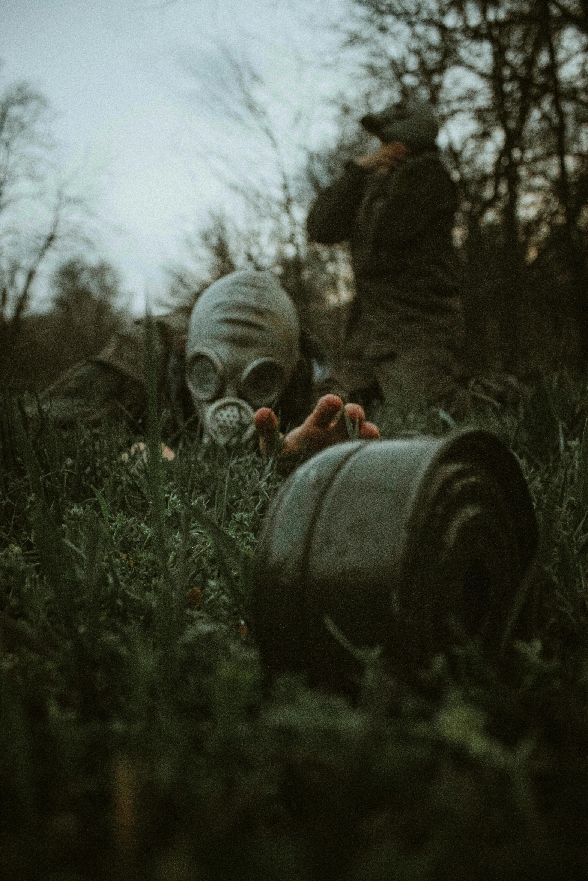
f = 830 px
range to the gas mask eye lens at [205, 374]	1.29 metres
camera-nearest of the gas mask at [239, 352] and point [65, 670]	point [65, 670]
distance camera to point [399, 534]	0.58 metres
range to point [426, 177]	1.73 metres
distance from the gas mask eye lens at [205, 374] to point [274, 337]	0.13 metres
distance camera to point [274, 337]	1.33 metres
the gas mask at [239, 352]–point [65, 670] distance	0.76 metres
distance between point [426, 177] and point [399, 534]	1.32 metres
